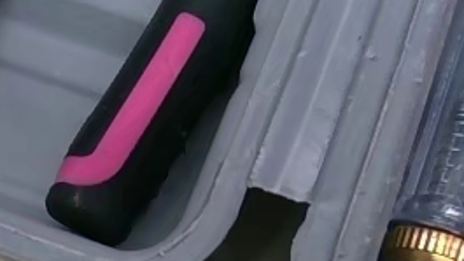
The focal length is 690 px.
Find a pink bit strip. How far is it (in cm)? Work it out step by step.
Location: (86, 170)
Opposite edges: (77, 184), (204, 23)
Size in the image = sqrt((204 - 77)^2 + (184 - 23)^2) = 205 px
Physical size ≈ 2.7 cm
Distance = focal length * physical size / size in the image = 690 * 2.7 / 205 = 9.1 cm
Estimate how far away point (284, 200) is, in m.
0.085
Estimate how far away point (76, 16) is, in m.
0.102
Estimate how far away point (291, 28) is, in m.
0.091
